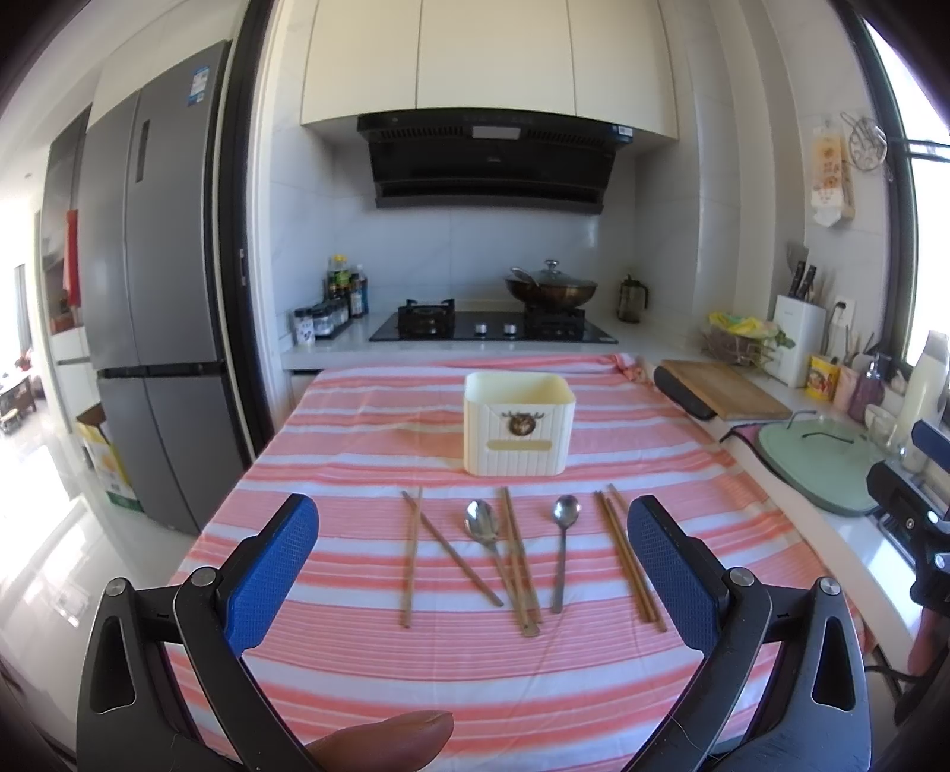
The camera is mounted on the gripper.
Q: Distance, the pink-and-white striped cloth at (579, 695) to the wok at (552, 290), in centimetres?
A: 102.3 centimetres or so.
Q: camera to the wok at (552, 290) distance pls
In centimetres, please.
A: The wok at (552, 290) sits about 106.1 centimetres away.
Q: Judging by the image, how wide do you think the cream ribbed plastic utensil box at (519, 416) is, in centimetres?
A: 15.4 centimetres wide.
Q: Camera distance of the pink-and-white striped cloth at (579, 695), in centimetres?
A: The pink-and-white striped cloth at (579, 695) sits about 22.6 centimetres away.
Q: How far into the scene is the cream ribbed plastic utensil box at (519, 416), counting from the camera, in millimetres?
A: Approximately 499 millimetres.
